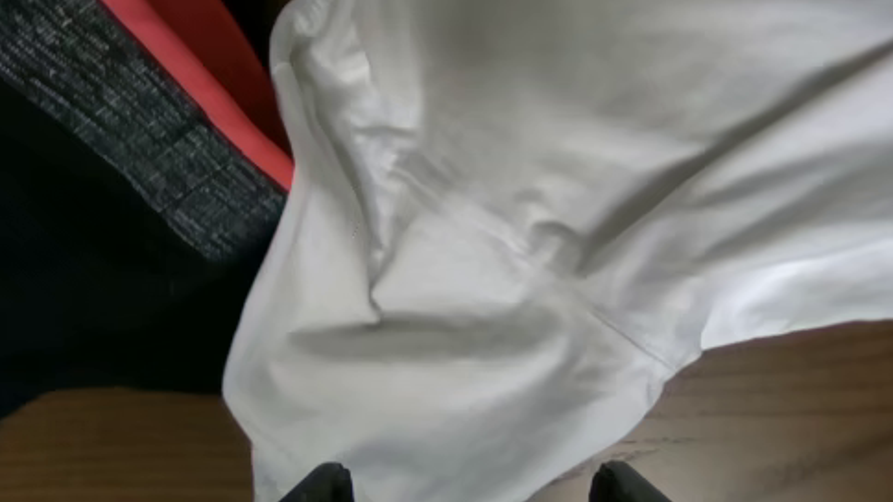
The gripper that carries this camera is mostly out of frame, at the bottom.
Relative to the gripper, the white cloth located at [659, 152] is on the right.
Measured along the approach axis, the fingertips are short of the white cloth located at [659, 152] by 15 cm.
